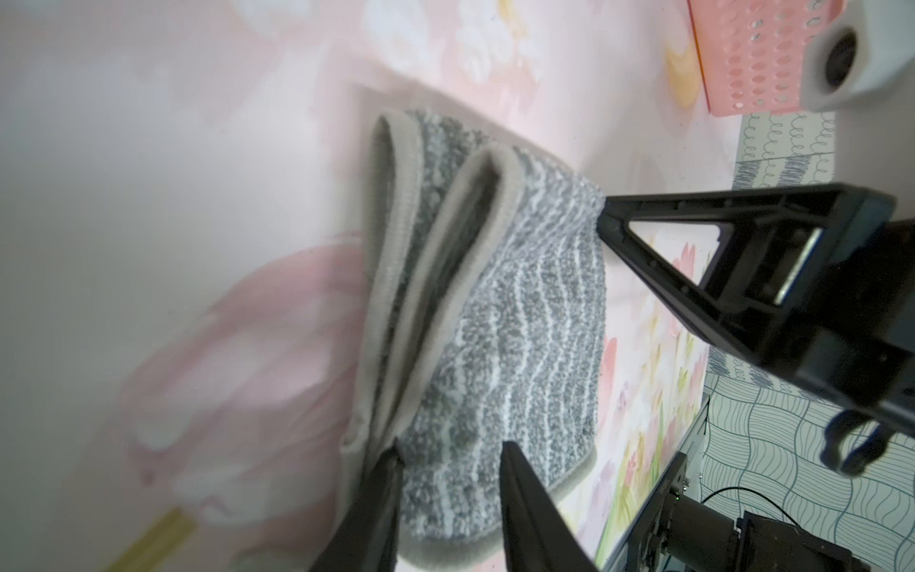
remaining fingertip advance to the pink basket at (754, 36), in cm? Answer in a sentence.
Projected onto the approach axis, the distance from the fingertips to the pink basket at (754, 36) comes to 24.8 centimetres.
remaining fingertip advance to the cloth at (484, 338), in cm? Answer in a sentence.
Projected onto the approach axis, the distance from the fingertips to the cloth at (484, 338) comes to 2.7 centimetres.
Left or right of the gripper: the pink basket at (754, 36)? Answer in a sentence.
To reach the pink basket at (754, 36), the hand has to go right.
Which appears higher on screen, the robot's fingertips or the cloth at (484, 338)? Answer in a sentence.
In the photo, the cloth at (484, 338) appears higher than the robot's fingertips.
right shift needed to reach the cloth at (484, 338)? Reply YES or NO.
YES.
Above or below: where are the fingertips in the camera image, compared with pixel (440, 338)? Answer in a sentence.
In the camera image, the fingertips are below pixel (440, 338).
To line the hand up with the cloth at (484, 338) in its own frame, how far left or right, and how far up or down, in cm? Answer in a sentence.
The in-plane displacement from the gripper axis to the cloth at (484, 338) amounts to 1.1 centimetres right and 2.1 centimetres up.
